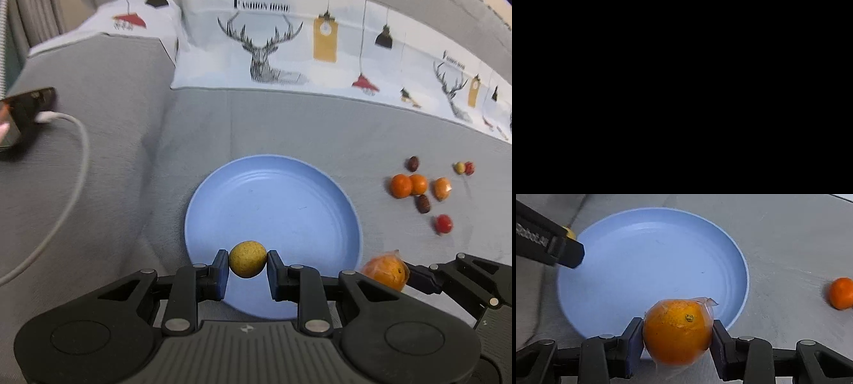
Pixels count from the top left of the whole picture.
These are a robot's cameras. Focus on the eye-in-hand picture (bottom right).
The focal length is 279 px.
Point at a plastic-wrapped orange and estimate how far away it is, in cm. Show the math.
Position in the image: (677, 331)
Opposite edges: (680, 299), (680, 366)
Span in pixels = 366 − 299 = 67 px
Real span ≈ 3.1 cm
Depth = focal length × real span ÷ span in pixels = 279 × 3.1 ÷ 67 = 12.9 cm
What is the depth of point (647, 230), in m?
0.337
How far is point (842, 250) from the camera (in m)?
0.337
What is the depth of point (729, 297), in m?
0.272
